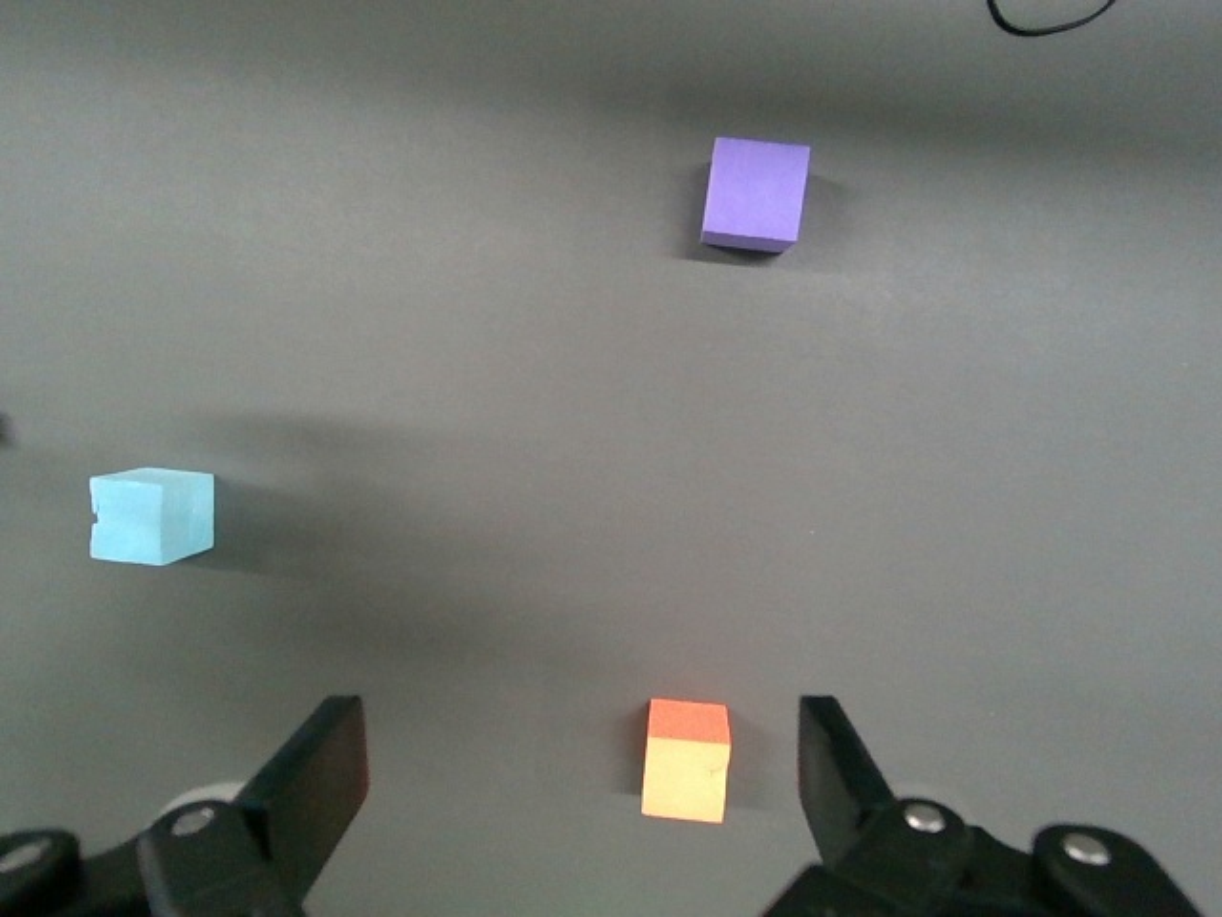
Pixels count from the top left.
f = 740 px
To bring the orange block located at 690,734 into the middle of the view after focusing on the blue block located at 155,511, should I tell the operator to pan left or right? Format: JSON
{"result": "right"}

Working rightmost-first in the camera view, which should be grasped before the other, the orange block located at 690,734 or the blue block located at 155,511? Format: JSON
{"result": "the orange block"}

